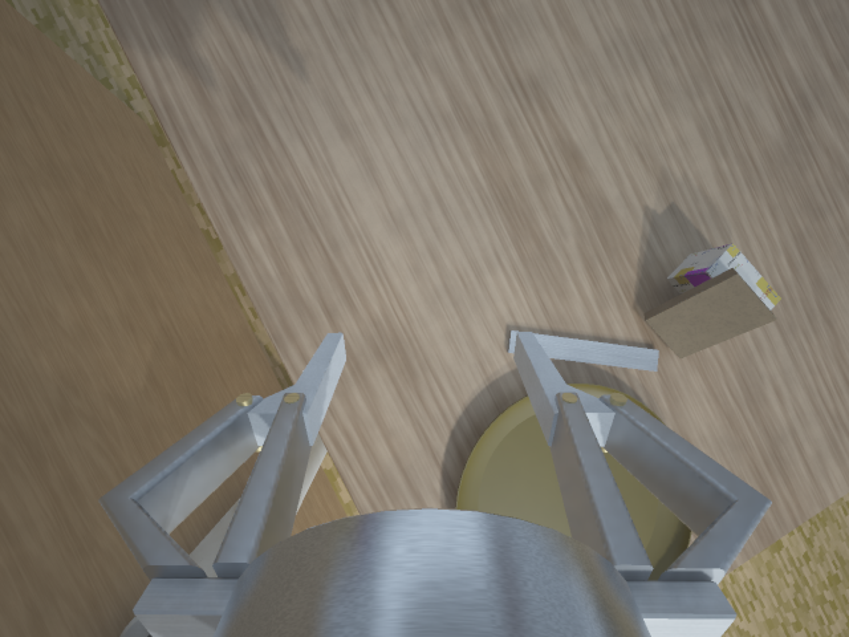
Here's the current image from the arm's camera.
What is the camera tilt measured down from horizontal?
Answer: 83°
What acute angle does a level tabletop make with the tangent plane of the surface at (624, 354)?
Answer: 0°
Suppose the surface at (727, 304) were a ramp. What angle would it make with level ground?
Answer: 46°
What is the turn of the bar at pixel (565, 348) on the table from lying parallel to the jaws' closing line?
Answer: 8°
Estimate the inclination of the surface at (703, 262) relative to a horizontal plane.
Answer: 89°
